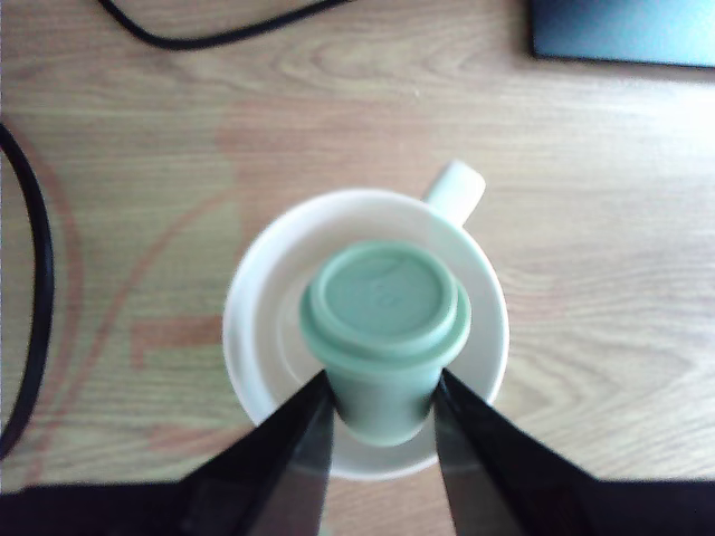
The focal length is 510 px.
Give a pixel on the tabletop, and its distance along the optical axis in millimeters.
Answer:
[581,201], 245 millimeters

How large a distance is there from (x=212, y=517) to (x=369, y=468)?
9.0cm

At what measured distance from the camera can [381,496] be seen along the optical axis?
0.705 feet

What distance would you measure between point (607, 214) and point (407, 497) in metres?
0.160

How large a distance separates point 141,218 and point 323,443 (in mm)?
153

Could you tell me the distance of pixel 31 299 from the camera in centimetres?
21.4

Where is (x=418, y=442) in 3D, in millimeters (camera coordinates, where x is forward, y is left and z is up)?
(150, -18, -52)

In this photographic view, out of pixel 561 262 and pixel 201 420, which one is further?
pixel 561 262

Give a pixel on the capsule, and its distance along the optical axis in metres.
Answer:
(383, 302), 0.089 metres

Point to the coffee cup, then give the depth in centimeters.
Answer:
[259,293], 16.4 centimeters

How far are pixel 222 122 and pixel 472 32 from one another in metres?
0.130

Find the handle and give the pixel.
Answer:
[456, 188]

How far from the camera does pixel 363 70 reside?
0.244 metres

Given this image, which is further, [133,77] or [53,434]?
[133,77]

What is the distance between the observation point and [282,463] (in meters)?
0.086

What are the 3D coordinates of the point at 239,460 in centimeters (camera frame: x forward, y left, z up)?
(8.7, 2.0, -3.3)

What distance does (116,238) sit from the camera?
22.1 centimetres

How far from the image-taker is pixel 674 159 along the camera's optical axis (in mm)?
253

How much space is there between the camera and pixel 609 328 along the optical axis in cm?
23.7

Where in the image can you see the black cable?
[39, 257]

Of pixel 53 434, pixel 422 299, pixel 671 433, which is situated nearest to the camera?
pixel 422 299

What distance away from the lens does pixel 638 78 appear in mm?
257
